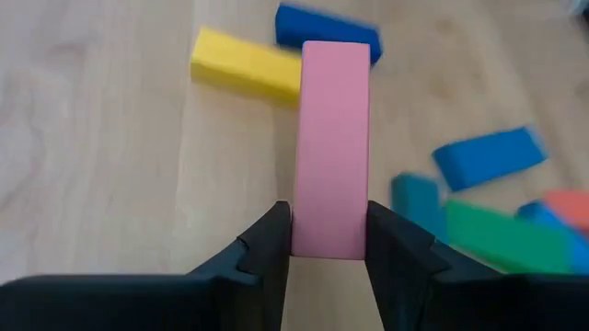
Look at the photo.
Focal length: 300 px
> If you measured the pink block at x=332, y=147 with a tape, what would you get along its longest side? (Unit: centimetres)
Maybe 7.3 centimetres.
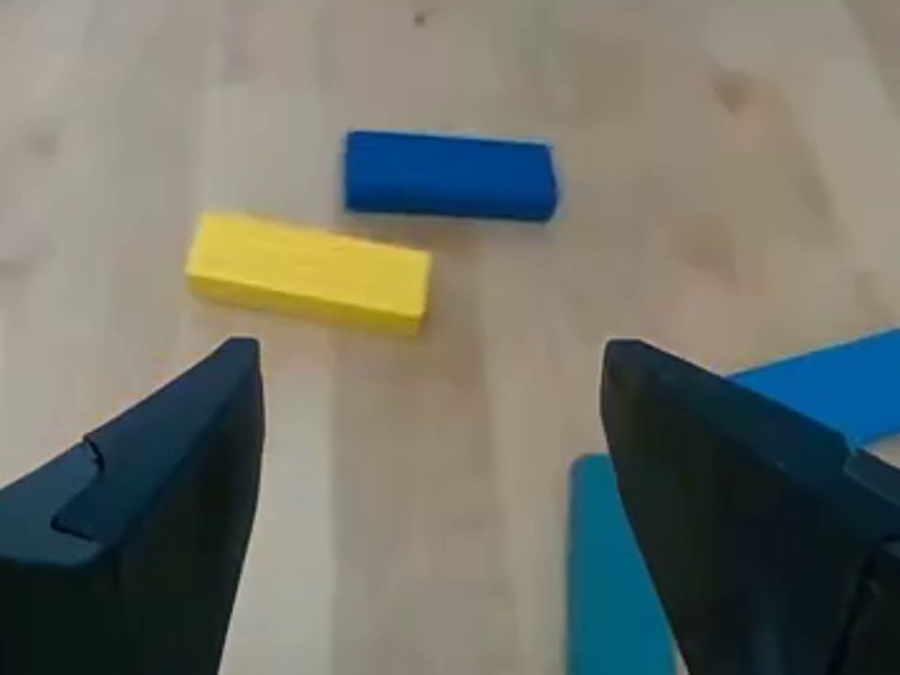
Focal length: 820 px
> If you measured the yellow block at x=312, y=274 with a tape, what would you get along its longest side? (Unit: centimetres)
Maybe 7.2 centimetres.
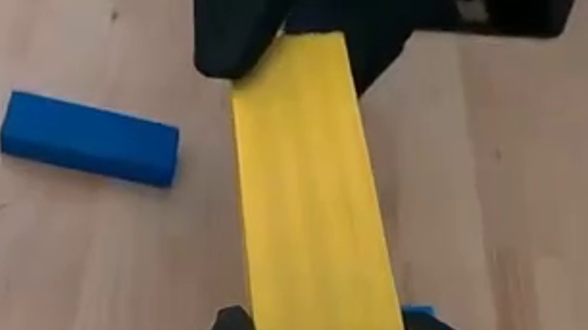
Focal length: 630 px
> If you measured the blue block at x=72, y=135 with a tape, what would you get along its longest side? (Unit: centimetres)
Maybe 7.0 centimetres.
